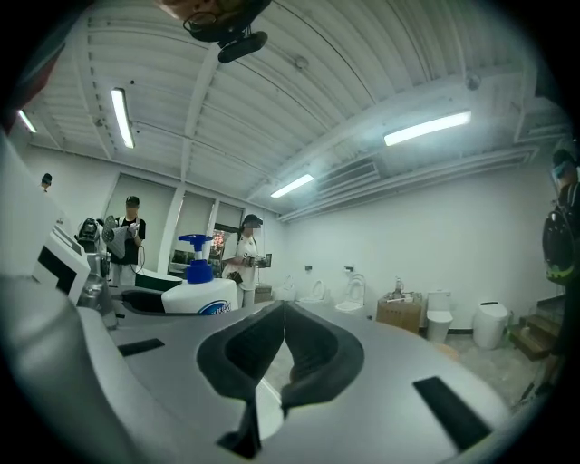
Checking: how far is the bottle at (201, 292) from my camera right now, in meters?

0.121

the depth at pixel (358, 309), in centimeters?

187.8

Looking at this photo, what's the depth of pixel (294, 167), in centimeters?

216.1

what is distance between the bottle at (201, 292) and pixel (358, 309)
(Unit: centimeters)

242.3

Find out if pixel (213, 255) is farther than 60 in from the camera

Yes

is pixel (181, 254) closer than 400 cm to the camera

Yes

